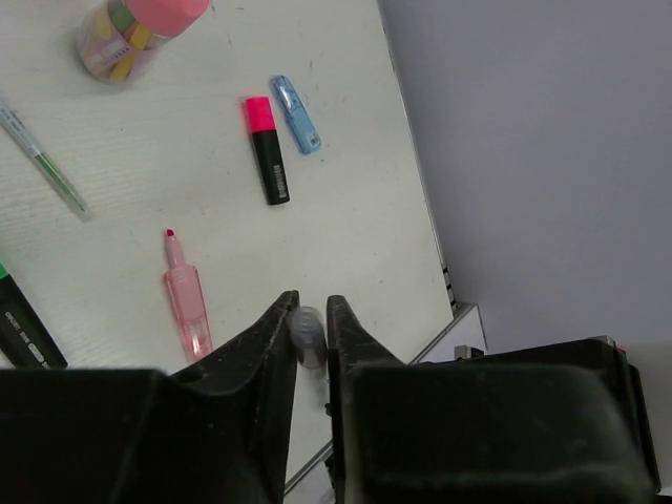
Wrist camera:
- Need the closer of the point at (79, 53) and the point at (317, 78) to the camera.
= point at (79, 53)
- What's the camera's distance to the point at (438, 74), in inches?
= 23.6
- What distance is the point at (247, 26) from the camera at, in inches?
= 16.2
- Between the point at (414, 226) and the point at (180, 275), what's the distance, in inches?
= 14.4
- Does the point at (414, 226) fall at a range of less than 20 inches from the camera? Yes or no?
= no
